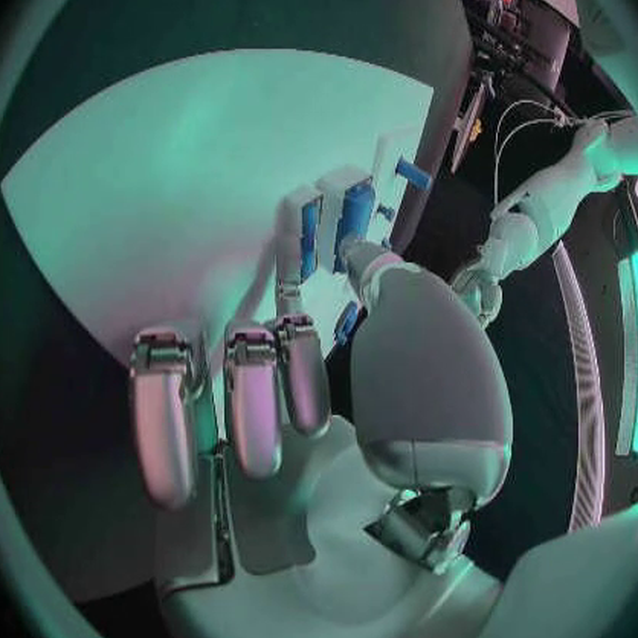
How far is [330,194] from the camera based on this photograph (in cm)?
12.2

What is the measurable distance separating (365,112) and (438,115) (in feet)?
1.000

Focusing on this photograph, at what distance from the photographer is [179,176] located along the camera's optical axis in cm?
6.0

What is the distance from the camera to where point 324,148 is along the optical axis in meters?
0.113

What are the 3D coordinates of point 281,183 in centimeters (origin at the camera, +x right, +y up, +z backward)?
(-2.2, 6.0, -10.4)

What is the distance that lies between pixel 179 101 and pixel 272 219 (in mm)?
73

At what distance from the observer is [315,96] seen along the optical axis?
3.36 inches

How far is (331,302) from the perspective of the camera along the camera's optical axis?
0.902ft

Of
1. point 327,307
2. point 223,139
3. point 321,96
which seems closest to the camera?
point 223,139

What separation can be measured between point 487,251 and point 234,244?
42.2 cm

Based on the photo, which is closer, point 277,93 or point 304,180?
point 277,93

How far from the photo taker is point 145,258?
64 millimetres

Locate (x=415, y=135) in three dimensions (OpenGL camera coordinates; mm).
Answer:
(132, 201, -215)

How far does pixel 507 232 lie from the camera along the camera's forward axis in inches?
10.43

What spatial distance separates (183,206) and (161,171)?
0.052 feet

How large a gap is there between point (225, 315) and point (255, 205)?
57 mm

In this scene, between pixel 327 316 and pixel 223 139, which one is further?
pixel 327 316

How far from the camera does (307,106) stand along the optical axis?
0.281ft

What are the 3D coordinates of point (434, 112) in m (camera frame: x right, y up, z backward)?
(0.195, 0.279, -0.241)

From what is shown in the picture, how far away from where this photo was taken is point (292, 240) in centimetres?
12.6

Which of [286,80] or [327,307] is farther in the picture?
[327,307]

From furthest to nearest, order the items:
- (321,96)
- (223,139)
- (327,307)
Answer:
(327,307) → (321,96) → (223,139)
